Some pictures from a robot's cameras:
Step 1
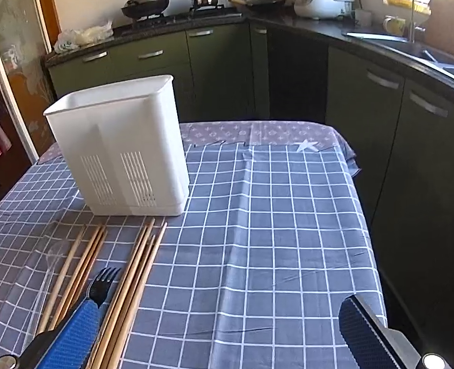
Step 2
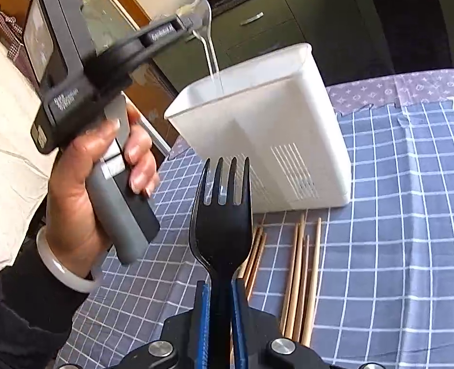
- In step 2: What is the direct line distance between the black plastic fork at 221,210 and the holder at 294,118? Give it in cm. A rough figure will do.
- approx. 12 centimeters
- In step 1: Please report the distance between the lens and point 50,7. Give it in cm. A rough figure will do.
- approx. 160 centimeters
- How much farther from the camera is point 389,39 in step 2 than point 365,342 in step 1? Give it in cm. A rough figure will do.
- 121 centimeters
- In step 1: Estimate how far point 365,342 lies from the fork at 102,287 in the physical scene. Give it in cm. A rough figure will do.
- approx. 26 centimeters
